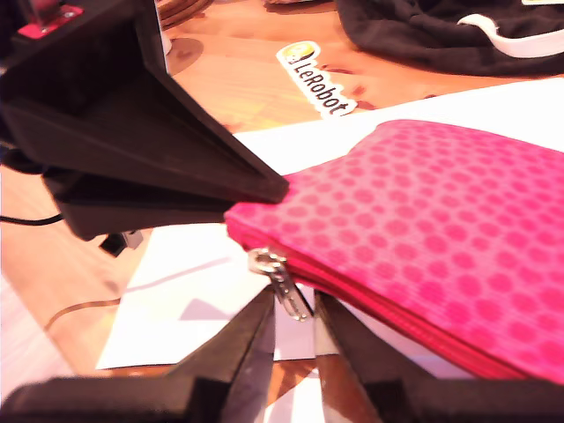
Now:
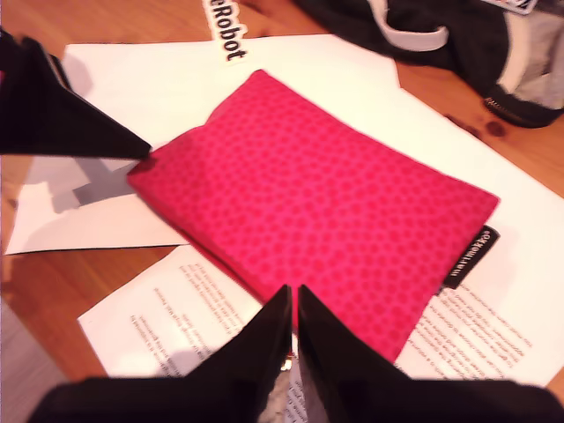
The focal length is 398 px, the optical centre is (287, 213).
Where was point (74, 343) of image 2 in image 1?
out of view
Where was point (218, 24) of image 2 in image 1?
[313, 89]
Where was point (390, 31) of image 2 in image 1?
[511, 42]
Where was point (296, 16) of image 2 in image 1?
[390, 66]
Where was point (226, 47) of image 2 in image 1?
[326, 104]
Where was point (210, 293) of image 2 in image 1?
hidden
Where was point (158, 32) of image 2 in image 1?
[251, 109]
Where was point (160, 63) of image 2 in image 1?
[258, 132]
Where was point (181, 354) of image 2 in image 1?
out of view
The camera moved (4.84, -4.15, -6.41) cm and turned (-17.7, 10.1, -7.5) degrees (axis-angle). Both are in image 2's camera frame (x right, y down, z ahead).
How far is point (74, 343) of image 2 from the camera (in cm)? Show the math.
Same point in image 1: out of view, so can't triangulate
Depth by eye ≈ 24.5 cm
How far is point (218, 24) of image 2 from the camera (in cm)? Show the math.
Same point in image 1: (313, 89)
Lens distortion: small
With the camera's turn undone = (313, 89) rotated by (17.7, -10.1, 7.5) degrees = (268, -65)
Parallax in y = -65 - 24 = -89 px
Pixels from centre = -65 - 213 = -278 px
Depth = (focal length × move down - pixels from centre × move ahead) / parallax = (398 × (-4.15) - (-278) × (-6.41)) / (-89) = (-1651.7 - 1781.98) / (-89) = -3433.68 / (-89) = 38.6 cm
